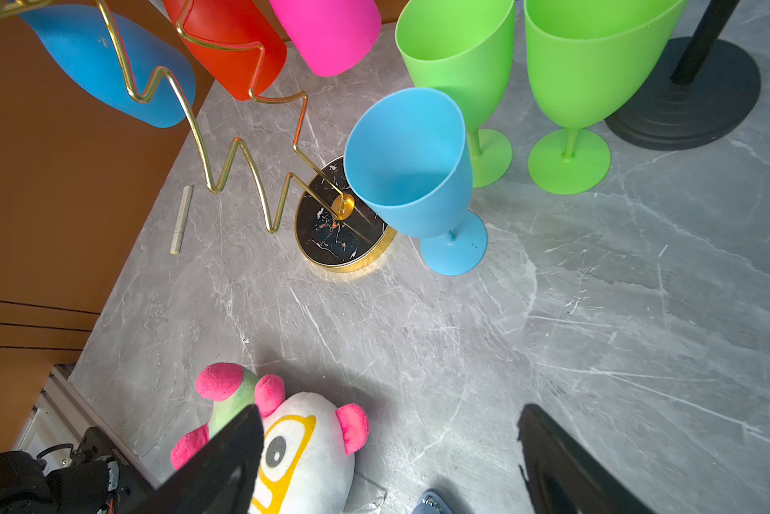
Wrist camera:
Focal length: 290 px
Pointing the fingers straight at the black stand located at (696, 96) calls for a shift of 27.7 cm right and 8.6 cm up.
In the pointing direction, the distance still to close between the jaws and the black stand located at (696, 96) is 22.7 cm.
